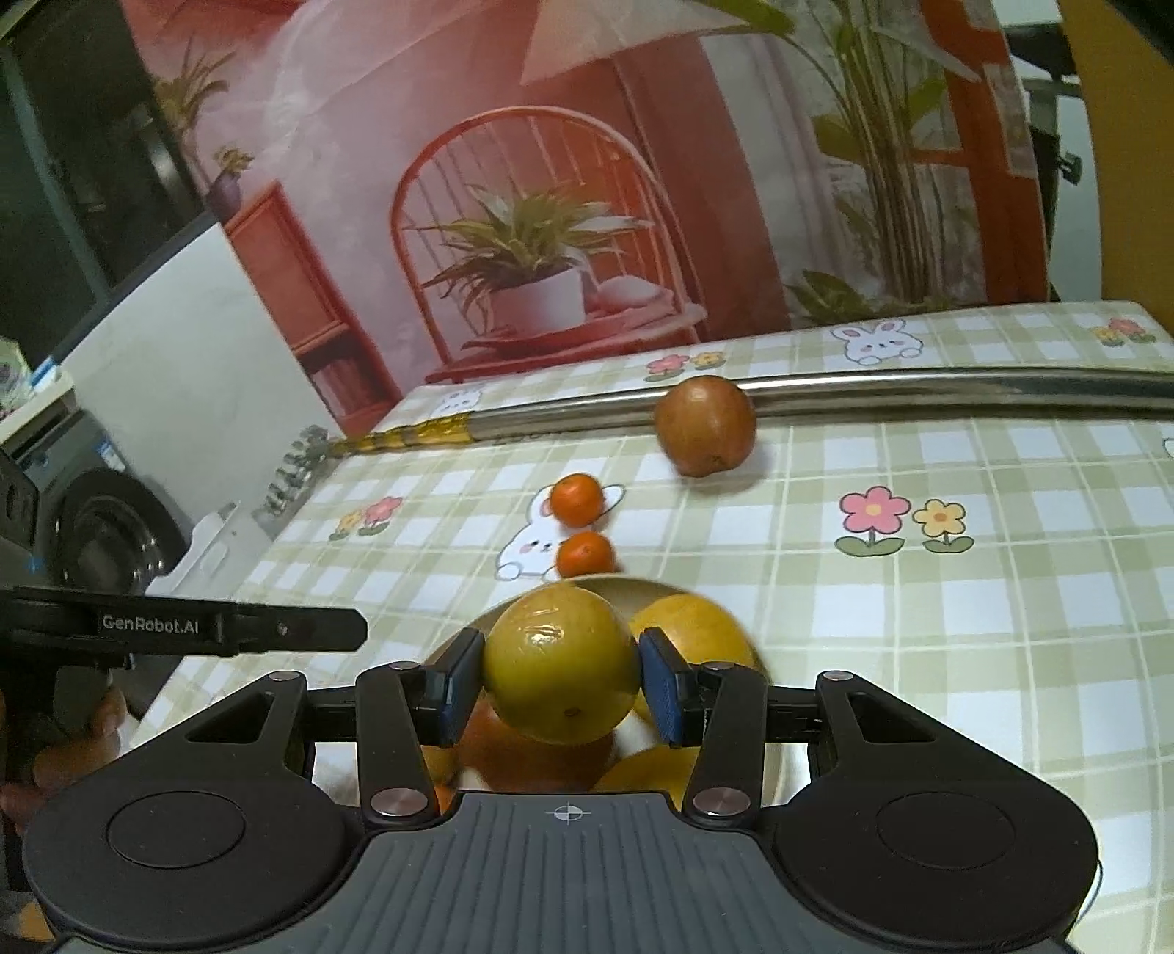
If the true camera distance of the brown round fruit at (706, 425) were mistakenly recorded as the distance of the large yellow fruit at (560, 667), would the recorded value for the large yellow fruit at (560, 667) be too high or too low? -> too high
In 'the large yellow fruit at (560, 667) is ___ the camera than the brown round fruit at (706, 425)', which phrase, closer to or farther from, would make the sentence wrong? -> farther from
